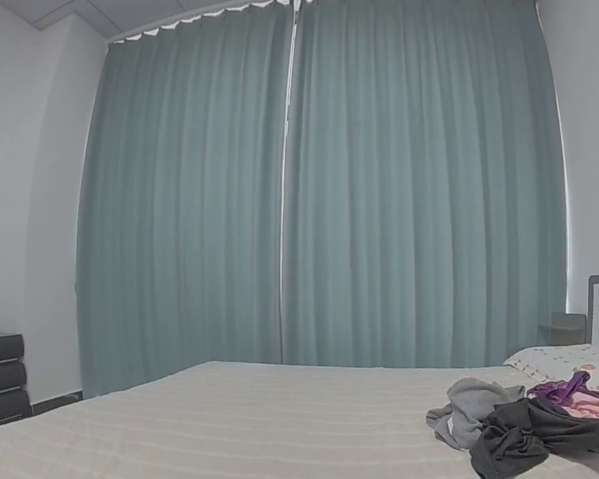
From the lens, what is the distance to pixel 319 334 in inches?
76.78

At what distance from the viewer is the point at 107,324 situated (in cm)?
236.4

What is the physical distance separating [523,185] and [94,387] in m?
3.229

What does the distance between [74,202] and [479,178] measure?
279.4 cm

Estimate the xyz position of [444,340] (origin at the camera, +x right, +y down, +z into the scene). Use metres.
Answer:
(0.801, 0.544, 1.770)

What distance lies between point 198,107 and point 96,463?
231.2 centimetres

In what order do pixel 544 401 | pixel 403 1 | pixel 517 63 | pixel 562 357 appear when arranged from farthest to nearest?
pixel 403 1 → pixel 517 63 → pixel 562 357 → pixel 544 401

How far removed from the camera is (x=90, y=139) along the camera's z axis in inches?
104.65

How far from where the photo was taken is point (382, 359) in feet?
6.024

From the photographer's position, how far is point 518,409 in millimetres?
589

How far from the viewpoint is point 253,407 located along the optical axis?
3.094 feet

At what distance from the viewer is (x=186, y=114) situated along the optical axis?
2.447 meters

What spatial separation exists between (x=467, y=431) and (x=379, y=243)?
4.692ft

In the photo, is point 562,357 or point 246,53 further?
point 246,53

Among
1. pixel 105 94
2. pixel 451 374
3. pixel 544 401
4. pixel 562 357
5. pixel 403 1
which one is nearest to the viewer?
pixel 544 401

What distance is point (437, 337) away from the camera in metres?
1.783

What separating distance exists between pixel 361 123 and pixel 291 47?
0.776 m

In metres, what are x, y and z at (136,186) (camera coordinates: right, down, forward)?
(-1.143, -0.399, 2.456)

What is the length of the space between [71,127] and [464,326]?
306.2cm

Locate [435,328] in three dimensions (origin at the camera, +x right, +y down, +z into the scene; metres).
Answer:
(0.748, 0.481, 1.795)

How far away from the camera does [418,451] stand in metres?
0.587

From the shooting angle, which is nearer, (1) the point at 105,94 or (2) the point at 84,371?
(2) the point at 84,371

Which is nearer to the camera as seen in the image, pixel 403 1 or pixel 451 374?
pixel 451 374
